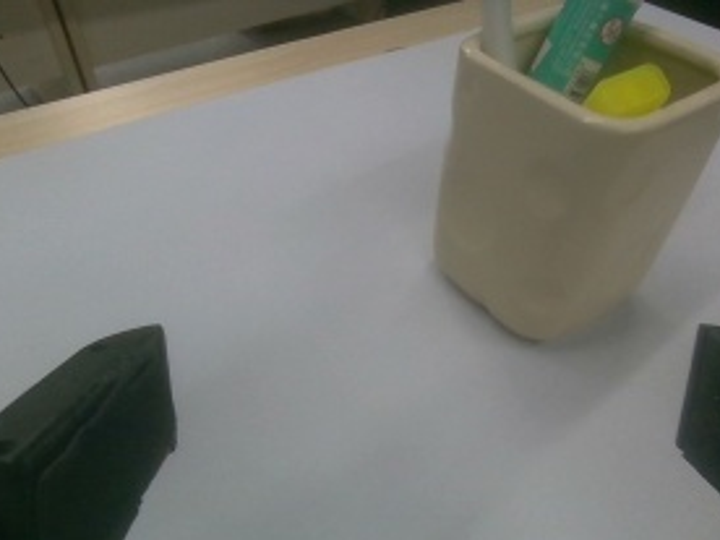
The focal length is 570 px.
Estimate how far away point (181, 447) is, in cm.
21.1
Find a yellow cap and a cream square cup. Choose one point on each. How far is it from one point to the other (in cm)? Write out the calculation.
Yellow cap: pixel (630, 95), depth ≈ 17.1 cm
Cream square cup: pixel (570, 181), depth ≈ 18.4 cm
Difference across the image ≈ 2.7 cm
Depth difference = 18.4 − 17.1 = 1.3 cm
Distance = √(difference across the image² + depth difference²) = √(2.7² + 1.3²) = 3.0 cm
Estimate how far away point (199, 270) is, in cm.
27.4
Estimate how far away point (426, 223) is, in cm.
30.4
